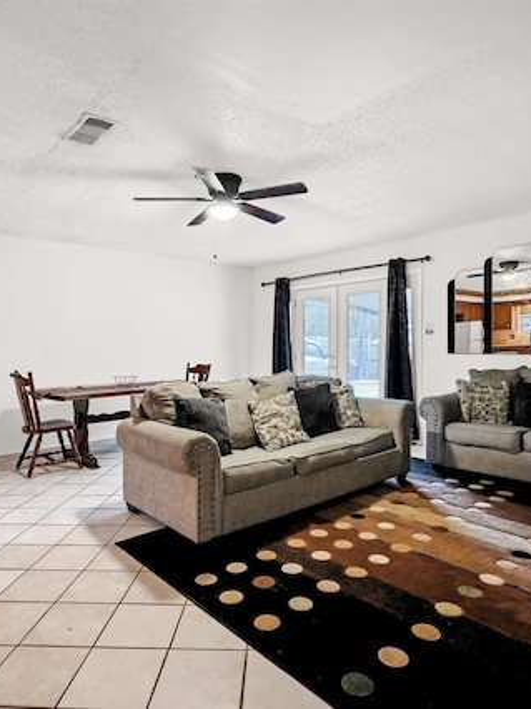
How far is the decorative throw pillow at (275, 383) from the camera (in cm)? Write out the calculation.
Edges: (254, 388), (296, 381)
Actual size ≈ 35.0 cm
Size in the image = √((296 − 254)² + (388 − 381)²) = 43 px
Focal length ≈ 470 px
Depth = focal length × actual size / size in the image = 470 × 35.0 / 43 = 382.6 cm
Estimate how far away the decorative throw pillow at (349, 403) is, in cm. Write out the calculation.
Edges: (343, 383), (351, 427)
Actual size ≈ 37.8 cm
Size in the image = √((351 − 343)² + (427 − 383)²) = 45 px
Depth = focal length × actual size / size in the image = 470 × 37.8 / 45 = 394.8 cm
